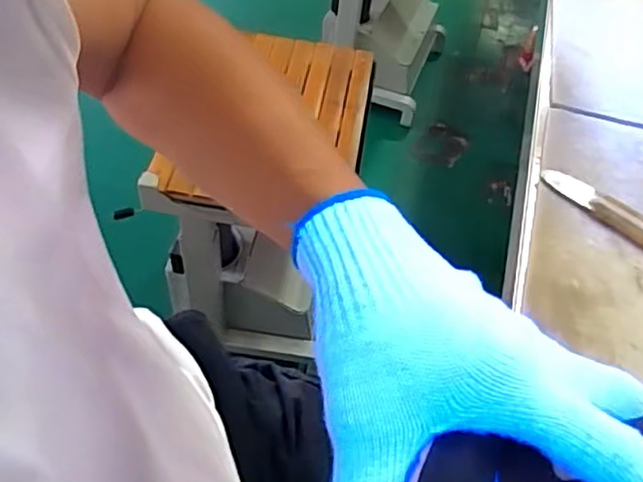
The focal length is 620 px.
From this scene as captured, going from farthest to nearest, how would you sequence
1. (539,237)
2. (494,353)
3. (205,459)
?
1. (539,237)
2. (205,459)
3. (494,353)

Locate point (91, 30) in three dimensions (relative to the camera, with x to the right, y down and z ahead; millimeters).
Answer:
(-132, -123, 358)

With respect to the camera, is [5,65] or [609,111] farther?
[609,111]

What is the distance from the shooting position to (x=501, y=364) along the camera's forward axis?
247 mm

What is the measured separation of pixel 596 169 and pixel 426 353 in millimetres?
407

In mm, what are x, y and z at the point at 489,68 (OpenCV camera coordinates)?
(520, -529, 1812)

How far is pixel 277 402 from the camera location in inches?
22.35

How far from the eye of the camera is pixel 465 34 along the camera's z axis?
198.0 cm

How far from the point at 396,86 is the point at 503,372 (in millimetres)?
1433

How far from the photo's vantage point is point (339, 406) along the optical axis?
0.256 m

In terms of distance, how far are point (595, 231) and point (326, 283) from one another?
35.2cm

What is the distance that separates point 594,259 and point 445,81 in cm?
135.9

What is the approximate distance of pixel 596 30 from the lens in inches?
27.28

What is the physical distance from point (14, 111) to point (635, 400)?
0.322m

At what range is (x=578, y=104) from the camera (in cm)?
61.9

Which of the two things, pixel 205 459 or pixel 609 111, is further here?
pixel 609 111

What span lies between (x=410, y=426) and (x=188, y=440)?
10.12 inches

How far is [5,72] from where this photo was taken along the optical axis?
310 mm

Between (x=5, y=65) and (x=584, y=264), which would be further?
(x=584, y=264)

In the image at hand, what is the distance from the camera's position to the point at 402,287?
0.264m

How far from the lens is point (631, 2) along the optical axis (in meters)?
0.757

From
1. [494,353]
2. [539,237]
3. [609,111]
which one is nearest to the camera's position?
[494,353]

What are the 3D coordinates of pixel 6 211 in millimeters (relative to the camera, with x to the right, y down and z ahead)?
(-161, -19, 341)
